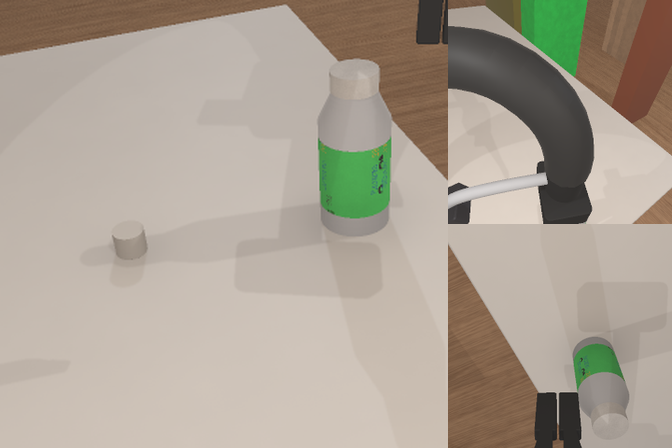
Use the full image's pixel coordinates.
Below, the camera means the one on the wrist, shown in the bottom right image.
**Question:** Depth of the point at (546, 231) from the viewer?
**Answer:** 28.6 centimeters

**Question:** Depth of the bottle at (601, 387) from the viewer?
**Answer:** 27.2 centimeters

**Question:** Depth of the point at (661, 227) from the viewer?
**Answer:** 28.9 centimeters

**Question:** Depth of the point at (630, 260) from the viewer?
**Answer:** 30.2 centimeters

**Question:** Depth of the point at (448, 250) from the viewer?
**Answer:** 105.9 centimeters

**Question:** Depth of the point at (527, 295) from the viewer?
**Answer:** 31.5 centimeters

